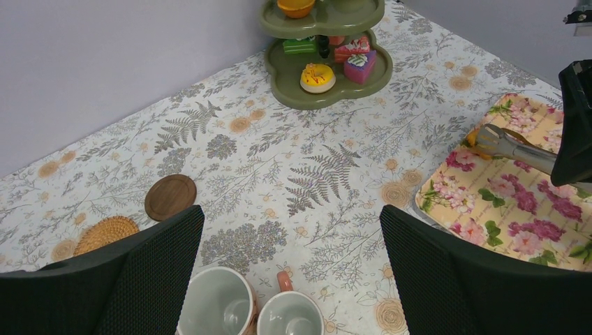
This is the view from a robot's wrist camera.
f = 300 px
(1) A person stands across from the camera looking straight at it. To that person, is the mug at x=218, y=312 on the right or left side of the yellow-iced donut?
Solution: right
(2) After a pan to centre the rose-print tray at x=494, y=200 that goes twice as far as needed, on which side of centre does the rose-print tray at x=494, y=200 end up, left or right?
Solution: left
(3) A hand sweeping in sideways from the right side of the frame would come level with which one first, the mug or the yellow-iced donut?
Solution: the yellow-iced donut
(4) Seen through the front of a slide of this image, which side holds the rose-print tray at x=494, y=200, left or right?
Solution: right
